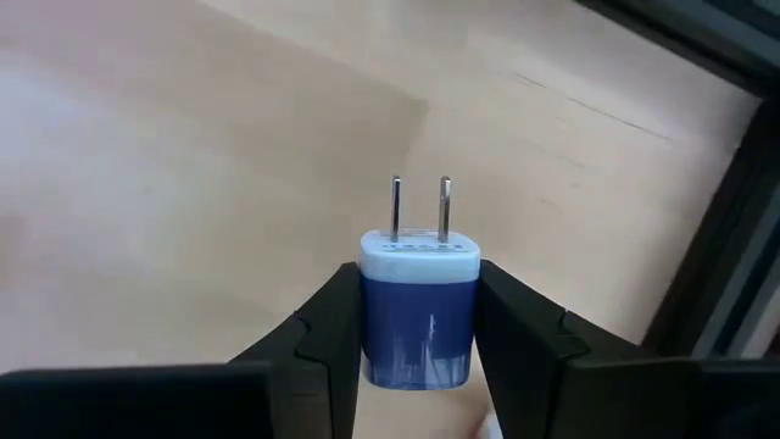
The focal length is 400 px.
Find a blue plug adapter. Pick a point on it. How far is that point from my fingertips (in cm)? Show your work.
Where the fingertips would meet: pixel (426, 284), depth ≈ 10.9 cm
Blue plug adapter: pixel (417, 306), depth ≈ 9.0 cm
Forward = object depth - fingertip depth = 9.0 - 10.9 = -1.9 cm
Right of the fingertips ≈ -0.4 cm
Down from the fingertips ≈ 0.2 cm
Straight-line distance = √(forward² + right² + down²) = √((-1.9)² + (-0.4)² + 0.2²) = 2.0 cm
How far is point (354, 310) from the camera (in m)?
0.079
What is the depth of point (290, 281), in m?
0.142
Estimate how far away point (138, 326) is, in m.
0.140
